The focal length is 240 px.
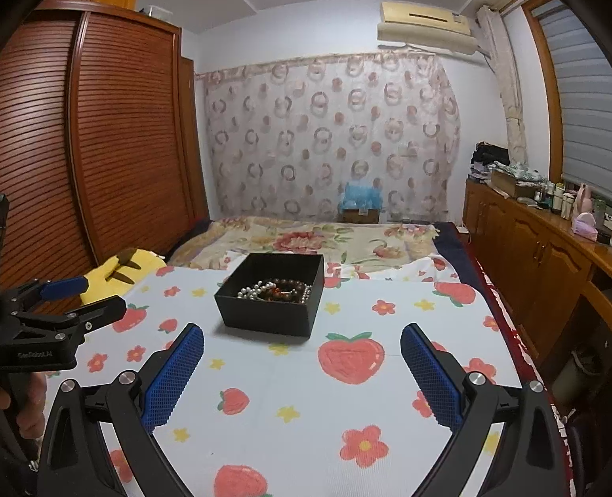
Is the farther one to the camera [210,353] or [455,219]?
[455,219]

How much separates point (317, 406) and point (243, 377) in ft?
0.31

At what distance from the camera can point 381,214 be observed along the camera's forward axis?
2.12 meters

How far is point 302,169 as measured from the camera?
6.905 ft

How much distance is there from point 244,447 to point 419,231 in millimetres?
1371

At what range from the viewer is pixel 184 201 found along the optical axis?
1.30m

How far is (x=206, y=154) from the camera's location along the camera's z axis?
7.180 ft

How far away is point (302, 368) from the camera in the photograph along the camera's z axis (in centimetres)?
25.7

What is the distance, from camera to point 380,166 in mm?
1973

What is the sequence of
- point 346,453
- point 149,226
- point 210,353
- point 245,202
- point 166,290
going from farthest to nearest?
point 245,202
point 149,226
point 166,290
point 210,353
point 346,453

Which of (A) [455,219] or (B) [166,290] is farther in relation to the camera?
(A) [455,219]

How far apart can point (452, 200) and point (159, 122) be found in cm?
231.7

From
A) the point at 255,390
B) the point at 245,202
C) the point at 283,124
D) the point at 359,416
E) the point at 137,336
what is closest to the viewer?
the point at 359,416

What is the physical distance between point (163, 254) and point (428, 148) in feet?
6.88

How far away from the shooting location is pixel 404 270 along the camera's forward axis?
0.89 metres

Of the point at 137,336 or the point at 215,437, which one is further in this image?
the point at 137,336

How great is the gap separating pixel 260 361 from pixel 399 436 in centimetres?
18.2

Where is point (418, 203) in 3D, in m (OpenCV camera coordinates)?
(0.998, -0.407, 1.975)

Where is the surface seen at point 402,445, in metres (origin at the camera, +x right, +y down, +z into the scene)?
(0.090, 0.178, 0.155)

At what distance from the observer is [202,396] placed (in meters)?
0.22

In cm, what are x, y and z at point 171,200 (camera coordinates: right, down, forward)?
(-74.4, -27.2, 119.5)

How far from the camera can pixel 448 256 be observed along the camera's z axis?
3.307ft

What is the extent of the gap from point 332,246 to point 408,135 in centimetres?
132.5
